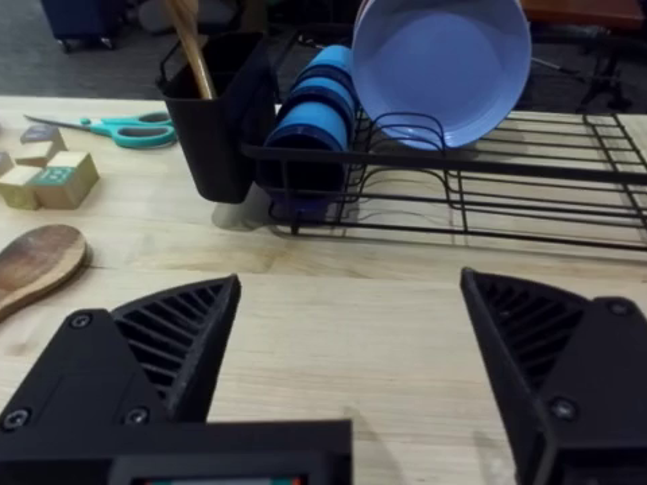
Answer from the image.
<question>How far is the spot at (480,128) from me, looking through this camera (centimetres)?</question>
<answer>About 50.1cm.</answer>
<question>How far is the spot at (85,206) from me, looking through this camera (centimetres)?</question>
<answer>About 48.5cm.</answer>
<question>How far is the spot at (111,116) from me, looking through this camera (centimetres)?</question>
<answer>About 63.3cm.</answer>
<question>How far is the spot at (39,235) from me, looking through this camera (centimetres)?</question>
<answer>About 43.0cm.</answer>
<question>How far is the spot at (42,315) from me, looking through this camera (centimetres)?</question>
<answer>About 38.2cm.</answer>
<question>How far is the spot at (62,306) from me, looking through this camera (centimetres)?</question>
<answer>About 38.8cm.</answer>
